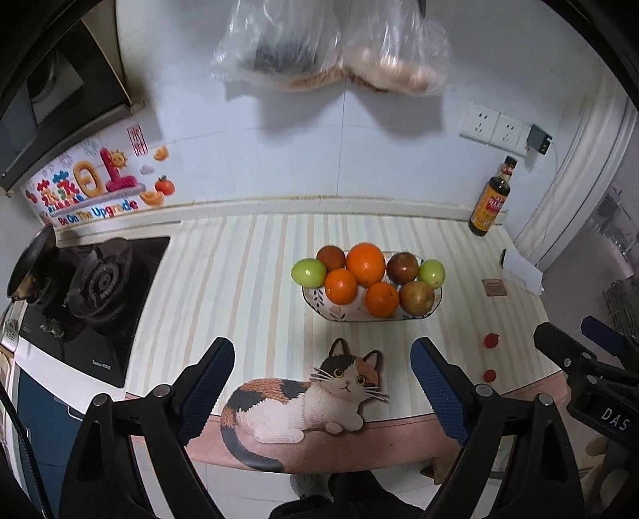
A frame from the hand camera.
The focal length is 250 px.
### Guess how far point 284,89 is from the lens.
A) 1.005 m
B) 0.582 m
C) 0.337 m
C

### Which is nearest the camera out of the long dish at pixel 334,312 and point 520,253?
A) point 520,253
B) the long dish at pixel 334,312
B

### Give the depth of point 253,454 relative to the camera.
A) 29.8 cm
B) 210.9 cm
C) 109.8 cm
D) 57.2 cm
A

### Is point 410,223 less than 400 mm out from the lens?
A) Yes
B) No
B

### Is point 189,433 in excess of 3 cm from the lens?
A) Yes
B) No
A

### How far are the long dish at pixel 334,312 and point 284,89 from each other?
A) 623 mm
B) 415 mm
B

